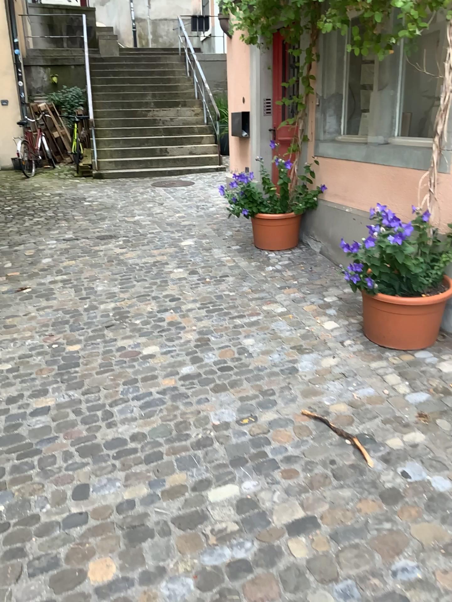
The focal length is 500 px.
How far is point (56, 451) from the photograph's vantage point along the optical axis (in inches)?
89.2

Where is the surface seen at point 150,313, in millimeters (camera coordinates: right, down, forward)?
(-526, 130, 3547)

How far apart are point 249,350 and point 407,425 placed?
1.02m

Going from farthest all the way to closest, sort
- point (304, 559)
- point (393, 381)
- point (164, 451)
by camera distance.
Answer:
1. point (393, 381)
2. point (164, 451)
3. point (304, 559)

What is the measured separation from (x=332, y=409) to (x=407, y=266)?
0.88 meters

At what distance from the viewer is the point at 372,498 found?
1954mm

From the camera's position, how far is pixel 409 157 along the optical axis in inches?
132

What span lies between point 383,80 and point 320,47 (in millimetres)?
1053

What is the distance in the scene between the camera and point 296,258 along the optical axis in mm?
4473

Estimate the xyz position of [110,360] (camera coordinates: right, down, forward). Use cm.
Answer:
(-68, 39, 298)

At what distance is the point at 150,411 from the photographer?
8.25 ft

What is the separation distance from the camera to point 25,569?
1.72 metres

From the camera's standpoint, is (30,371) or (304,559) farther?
(30,371)

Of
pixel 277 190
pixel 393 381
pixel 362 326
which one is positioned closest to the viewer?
pixel 393 381

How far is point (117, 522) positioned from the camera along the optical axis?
6.22ft

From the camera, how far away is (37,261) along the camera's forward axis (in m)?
4.59

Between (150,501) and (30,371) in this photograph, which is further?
(30,371)

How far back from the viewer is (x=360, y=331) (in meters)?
3.23

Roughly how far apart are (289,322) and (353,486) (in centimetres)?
147

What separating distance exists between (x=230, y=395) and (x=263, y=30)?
10.4 feet

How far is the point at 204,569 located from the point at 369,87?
151 inches

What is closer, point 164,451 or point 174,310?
point 164,451

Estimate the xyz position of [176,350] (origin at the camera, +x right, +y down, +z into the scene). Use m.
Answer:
(-0.30, 0.34, 3.06)
